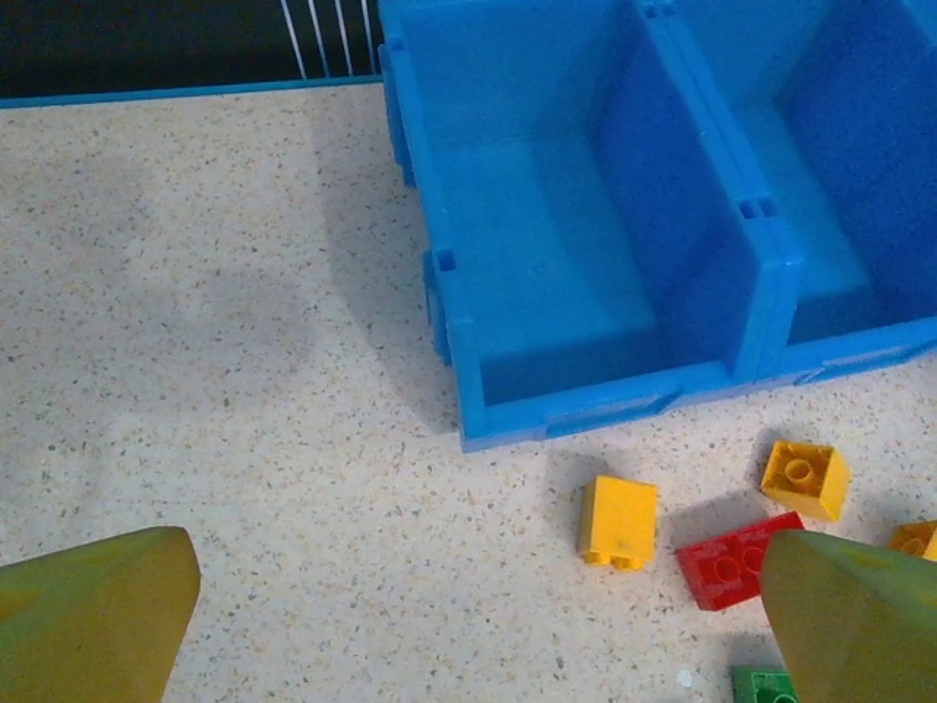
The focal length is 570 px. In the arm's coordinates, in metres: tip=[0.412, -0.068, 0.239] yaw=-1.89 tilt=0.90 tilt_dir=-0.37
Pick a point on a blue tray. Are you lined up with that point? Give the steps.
Blue tray: at (586, 407)
Where the gripper would land, going straight down: (453, 593)
Gap right in the picture ~ 0.063 m
Gap up in the picture ~ 0.084 m
Picture right, in the arm's axes = (cos(yaw), sin(yaw)) = (cos(-1.89), sin(-1.89)) = (-0.314, -0.949)
Picture up, in the arm's axes = (-sin(yaw), cos(yaw)) = (0.949, -0.314)
Move = gap right * picture right + gap up * picture up = 0.063 * (-0.314, -0.949) + 0.084 * (0.949, -0.314) = (0.060, -0.086) m
New position = tip + move = (0.412, -0.068) + (0.060, -0.086) = (0.472, -0.154) m
Length of the move = sqrt(0.060**2 + (-0.086)**2) = 0.105 m
Lined up (within 0.02 m)? 0.105 >= 0.02, so no
